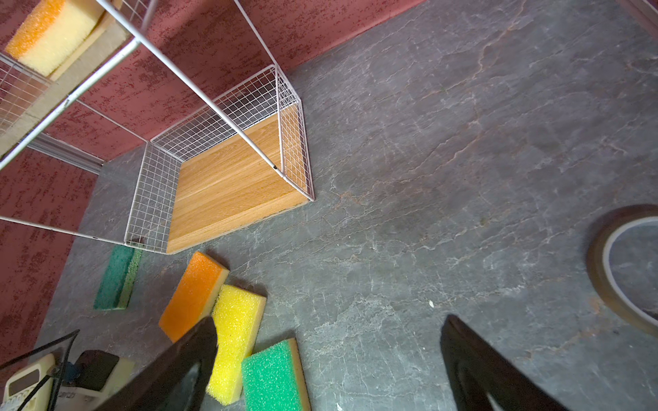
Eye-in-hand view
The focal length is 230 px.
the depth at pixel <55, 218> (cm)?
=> 63.5
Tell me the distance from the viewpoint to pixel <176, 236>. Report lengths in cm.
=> 42.1
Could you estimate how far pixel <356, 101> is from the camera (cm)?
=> 37.6
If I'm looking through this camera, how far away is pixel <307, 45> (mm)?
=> 461
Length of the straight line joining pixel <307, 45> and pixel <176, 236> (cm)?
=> 42.6
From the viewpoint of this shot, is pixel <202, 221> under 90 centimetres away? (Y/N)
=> Y
